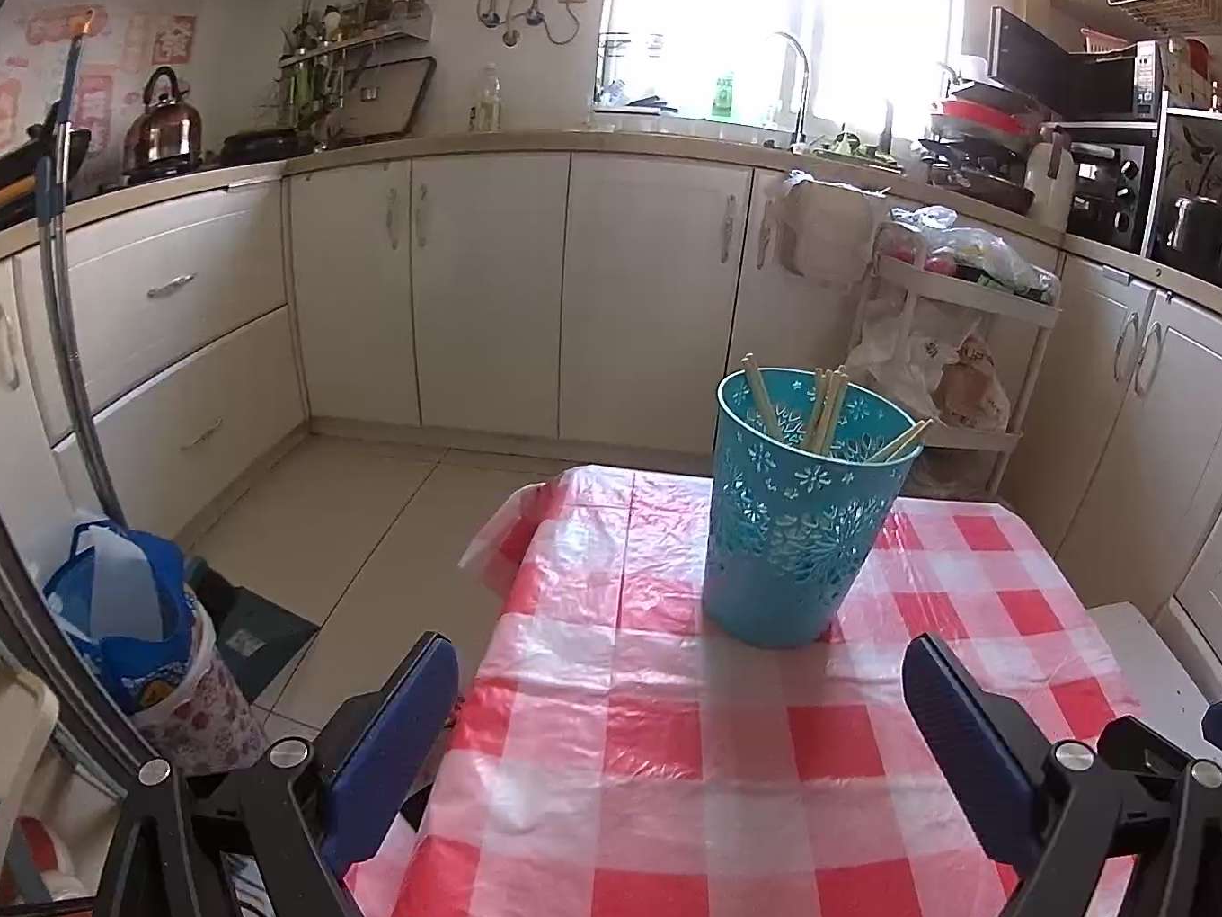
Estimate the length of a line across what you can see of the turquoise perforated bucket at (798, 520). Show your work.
Physical size: about 10.5 cm
Edge pixels: (712, 503), (885, 516)
Apparent size = sqrt((885 - 712)^2 + (516 - 503)^2) = 173 px
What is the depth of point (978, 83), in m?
1.014
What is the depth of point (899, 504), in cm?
53.7
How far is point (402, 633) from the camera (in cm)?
84.3
